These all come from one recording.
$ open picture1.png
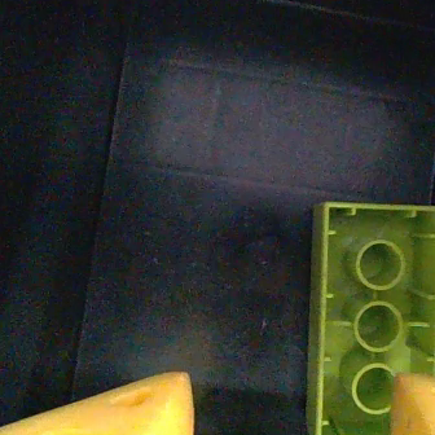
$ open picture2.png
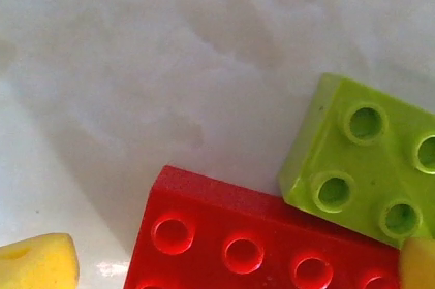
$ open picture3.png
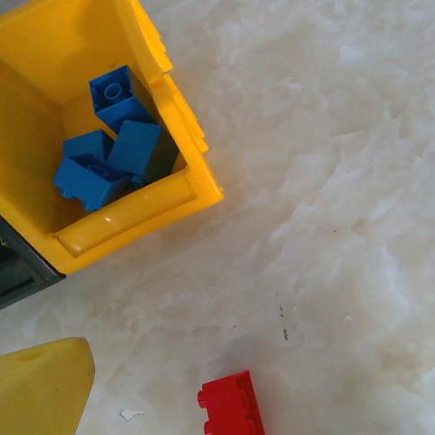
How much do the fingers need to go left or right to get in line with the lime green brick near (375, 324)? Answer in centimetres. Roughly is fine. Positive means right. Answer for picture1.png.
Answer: 2
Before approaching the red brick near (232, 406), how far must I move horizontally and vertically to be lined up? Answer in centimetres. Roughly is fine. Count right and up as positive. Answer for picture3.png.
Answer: [-2, -10]
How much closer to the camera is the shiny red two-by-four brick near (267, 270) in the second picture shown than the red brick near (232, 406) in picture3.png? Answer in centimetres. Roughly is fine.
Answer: 10
